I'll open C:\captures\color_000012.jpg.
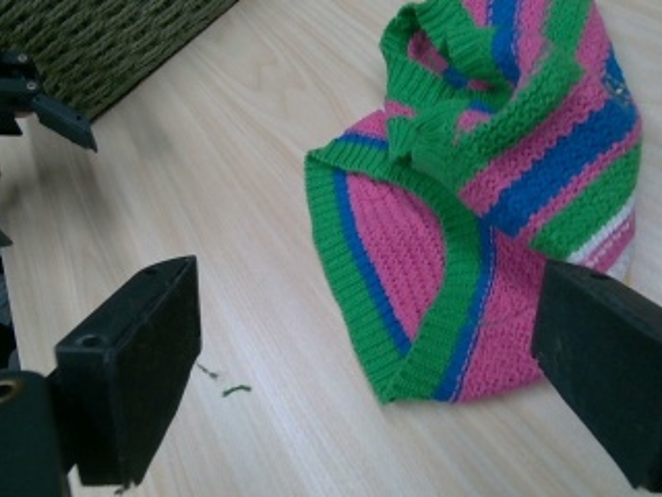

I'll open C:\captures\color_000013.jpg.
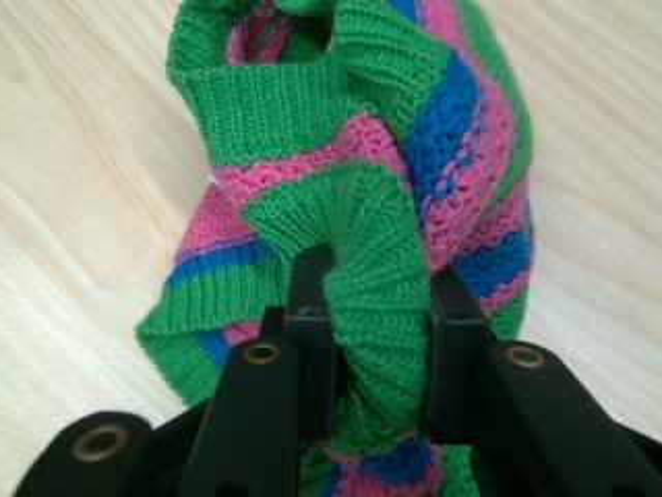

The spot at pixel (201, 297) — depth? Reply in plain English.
Looks like 4.6 inches.
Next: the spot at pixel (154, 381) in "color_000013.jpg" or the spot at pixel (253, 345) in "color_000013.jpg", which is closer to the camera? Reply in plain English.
The spot at pixel (253, 345) in "color_000013.jpg" is nearer.
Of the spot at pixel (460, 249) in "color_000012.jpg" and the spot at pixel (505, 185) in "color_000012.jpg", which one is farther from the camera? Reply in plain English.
It would be the spot at pixel (460, 249) in "color_000012.jpg".
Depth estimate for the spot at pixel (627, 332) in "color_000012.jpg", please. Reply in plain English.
About 2.8 inches.
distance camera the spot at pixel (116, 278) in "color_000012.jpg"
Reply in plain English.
It's 11.3 inches away.
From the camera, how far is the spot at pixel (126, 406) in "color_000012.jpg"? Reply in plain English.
Depth: 2.6 inches.
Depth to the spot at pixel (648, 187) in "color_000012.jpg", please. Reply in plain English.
About 7.4 inches.
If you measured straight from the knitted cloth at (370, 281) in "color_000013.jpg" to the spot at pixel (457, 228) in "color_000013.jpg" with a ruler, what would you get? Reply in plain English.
I get 0.8 inches.
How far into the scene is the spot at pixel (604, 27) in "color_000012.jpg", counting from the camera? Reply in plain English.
Roughly 8.2 inches.
